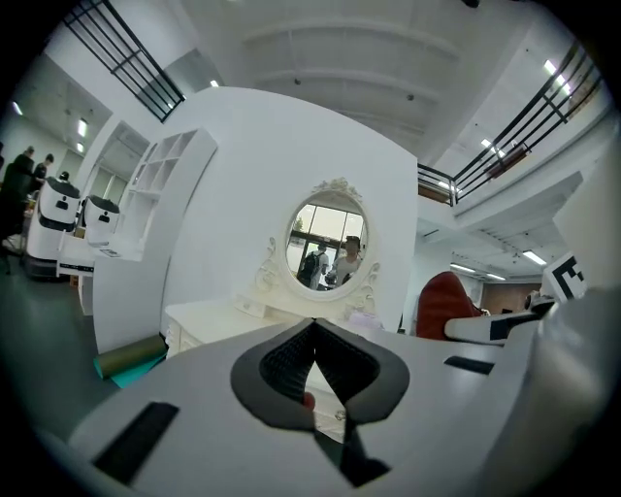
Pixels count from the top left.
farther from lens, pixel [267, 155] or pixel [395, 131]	Pixel [395, 131]
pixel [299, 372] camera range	8.0 cm
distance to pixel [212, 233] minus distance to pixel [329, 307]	17.9 cm
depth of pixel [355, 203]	79.8 cm
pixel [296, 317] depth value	67.8 cm
